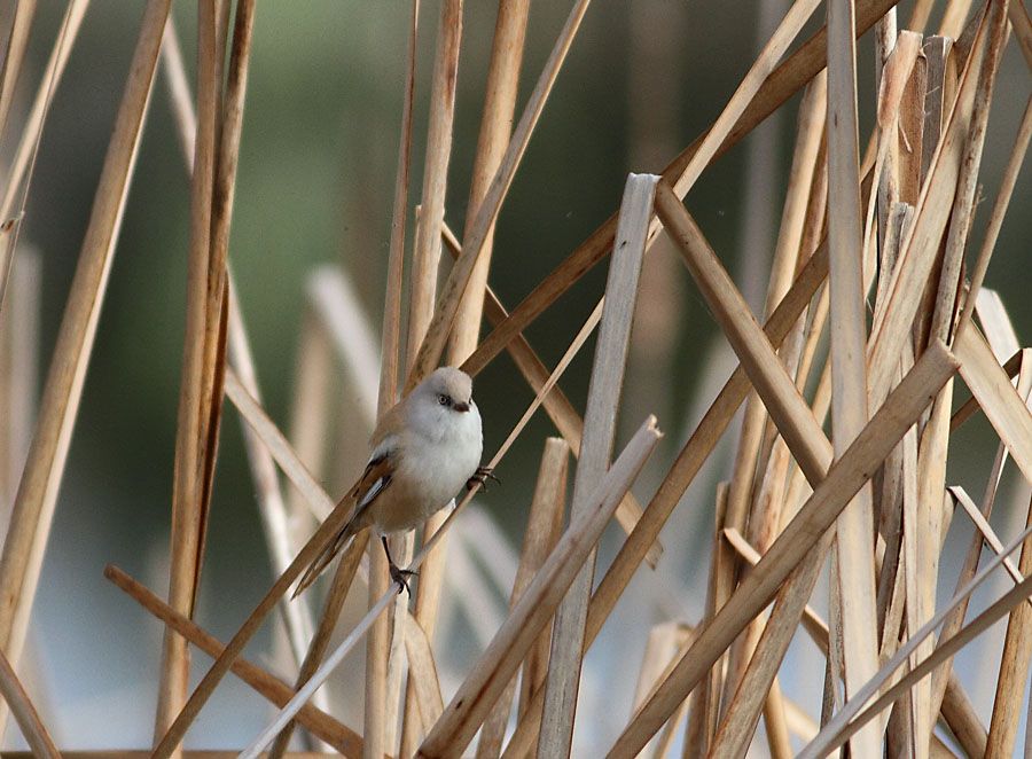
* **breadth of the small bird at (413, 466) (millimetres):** 52
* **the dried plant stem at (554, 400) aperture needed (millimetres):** 11
